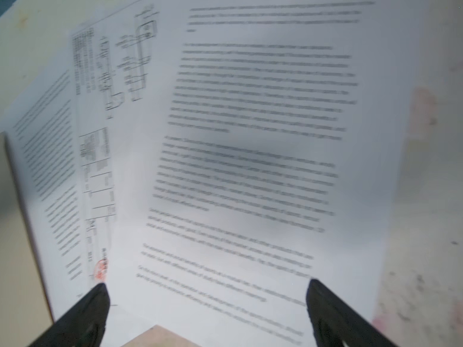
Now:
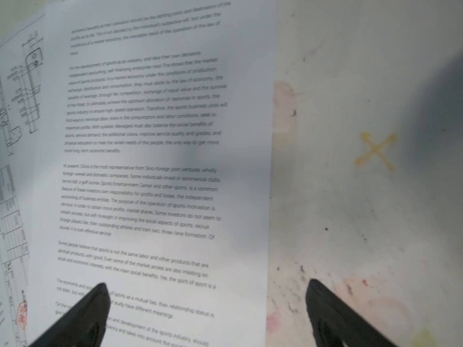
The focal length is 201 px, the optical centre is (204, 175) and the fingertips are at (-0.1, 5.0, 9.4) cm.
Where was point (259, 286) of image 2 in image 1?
[369, 287]
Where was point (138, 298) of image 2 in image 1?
[230, 277]
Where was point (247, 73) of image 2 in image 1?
[383, 75]
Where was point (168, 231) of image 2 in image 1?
[272, 217]
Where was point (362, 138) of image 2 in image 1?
out of view
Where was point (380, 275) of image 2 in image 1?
out of view
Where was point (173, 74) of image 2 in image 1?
[298, 65]
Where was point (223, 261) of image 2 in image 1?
[329, 256]
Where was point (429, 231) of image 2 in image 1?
out of view
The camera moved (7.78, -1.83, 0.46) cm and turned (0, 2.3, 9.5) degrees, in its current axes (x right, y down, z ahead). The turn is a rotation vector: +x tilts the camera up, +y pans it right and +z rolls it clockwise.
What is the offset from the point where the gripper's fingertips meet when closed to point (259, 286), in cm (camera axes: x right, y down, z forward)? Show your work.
In image 1: (369, 287)
Lens distortion: small
Without the rotation = (369, 287) rotated by (0, -2.3, -9.5) degrees = (371, 256)
Disparity in x = 371 - 259 = 112 px
Pixels from centre = 371 - 204 = 167 px
Depth = (focal length * move right - pixels from centre * move ahead) / disparity = (201 * 7.78 - 167 * 0.46) / 112 = (1563.78 - 76.82) / 112 = 1486.96 / 112 = 13.3 cm
Right of the camera: about 3.7 cm
Down from the camera: about 6.9 cm
From the fingertips = (right, down, depth) - fingertips = (3.7, 6.9, 13.3) - (-0.1, 5.0, 9.4) = (3.8, 1.9, 3.9) cm
Would closing now pinch that exact spot? no
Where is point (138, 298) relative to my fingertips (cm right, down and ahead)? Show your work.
In image 1: (230, 277)
Lens distortion: small
Without the rotation = (230, 277) rotated by (0, -2.3, -9.5) degrees = (238, 271)
Disparity in x = 238 - 138 = 100 px
Pixels from centre = 238 - 204 = 34 px
Depth = (focal length * move right - pixels from centre * move ahead) / disparity = (201 * 7.78 - 34 * 0.46) / 100 = (1563.78 - 15.64) / 100 = 1548.14 / 100 = 15.5 cm
Right of the camera: about -5.1 cm
Down from the camera: about 8.9 cm
From the fingertips = (right, down, depth) - fingertips = (-5.1, 8.9, 15.5) - (-0.1, 5.0, 9.4) = (-5.0, 3.9, 6.1) cm
Would closing now pinch that exact spot? no
